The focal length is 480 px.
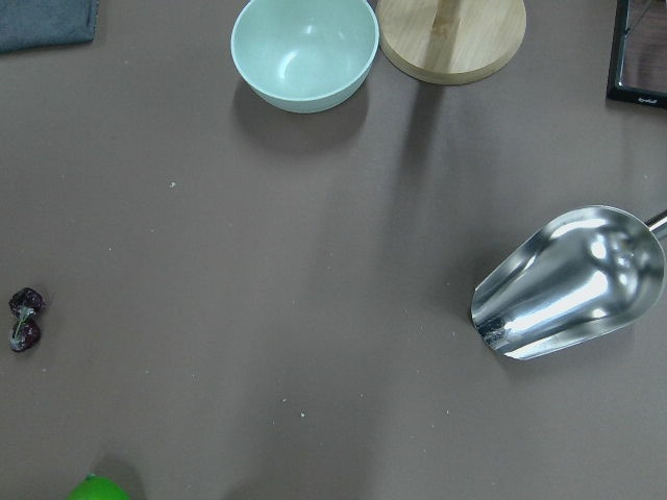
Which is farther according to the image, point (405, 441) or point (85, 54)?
point (85, 54)

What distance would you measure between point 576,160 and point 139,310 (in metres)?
0.422

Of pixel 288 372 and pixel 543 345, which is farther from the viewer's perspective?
pixel 288 372

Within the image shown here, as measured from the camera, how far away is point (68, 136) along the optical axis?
1.616 ft

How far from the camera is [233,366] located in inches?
16.30

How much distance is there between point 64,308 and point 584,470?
46.0 centimetres

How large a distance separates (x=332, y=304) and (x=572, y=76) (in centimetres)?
32.2

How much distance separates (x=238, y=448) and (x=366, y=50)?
0.375m

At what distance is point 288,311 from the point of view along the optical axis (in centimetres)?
42.4

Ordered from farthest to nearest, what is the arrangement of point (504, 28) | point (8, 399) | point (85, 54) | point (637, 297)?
point (85, 54), point (504, 28), point (8, 399), point (637, 297)

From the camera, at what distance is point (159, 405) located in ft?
1.342

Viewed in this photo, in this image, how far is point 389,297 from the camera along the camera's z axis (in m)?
0.421

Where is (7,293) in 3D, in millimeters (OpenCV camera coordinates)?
(-306, 42, 449)

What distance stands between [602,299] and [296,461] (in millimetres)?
276

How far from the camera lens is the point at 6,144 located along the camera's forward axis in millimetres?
496

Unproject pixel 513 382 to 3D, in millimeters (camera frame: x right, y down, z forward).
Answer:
(145, 110, 393)

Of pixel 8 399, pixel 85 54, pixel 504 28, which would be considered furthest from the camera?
pixel 85 54

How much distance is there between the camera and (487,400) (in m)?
0.391

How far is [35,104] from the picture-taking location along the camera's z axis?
0.507m

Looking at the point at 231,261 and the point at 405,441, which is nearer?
the point at 405,441

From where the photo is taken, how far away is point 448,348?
0.405 metres

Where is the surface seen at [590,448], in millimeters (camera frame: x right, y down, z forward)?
(199, 156, 375)
